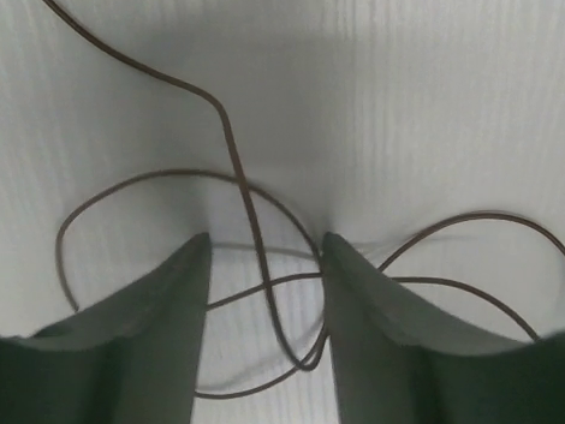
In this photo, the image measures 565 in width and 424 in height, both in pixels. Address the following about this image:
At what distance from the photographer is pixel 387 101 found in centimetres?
14.3

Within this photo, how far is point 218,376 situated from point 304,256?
0.213 ft

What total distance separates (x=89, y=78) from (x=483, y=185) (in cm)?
12.9

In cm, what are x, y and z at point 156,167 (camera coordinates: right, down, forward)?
(-4.0, -1.5, 14.9)

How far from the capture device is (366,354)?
0.077 meters

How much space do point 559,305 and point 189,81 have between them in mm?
155

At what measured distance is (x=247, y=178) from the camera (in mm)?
150

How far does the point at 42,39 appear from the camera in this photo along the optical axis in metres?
0.131

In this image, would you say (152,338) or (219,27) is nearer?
(152,338)

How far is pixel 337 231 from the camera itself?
16.0 centimetres

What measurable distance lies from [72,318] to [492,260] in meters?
0.141

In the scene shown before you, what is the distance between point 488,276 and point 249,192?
0.091m

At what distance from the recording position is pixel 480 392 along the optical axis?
1.73 inches

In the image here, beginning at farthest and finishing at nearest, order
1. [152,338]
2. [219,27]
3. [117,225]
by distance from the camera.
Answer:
[117,225] → [219,27] → [152,338]

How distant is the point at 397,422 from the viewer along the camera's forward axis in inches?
2.46

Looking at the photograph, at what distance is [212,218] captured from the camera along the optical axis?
0.157m

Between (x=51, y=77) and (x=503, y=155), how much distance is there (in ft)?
0.467

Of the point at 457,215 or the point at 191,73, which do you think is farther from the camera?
the point at 457,215

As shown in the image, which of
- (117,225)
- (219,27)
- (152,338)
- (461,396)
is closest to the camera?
(461,396)

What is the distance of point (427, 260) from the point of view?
16.7 cm

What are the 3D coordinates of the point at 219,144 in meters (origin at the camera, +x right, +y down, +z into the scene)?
(-0.019, -0.021, 0.145)

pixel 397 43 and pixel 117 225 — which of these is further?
pixel 117 225

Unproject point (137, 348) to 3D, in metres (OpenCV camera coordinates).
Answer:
(-0.020, 0.019, 0.065)
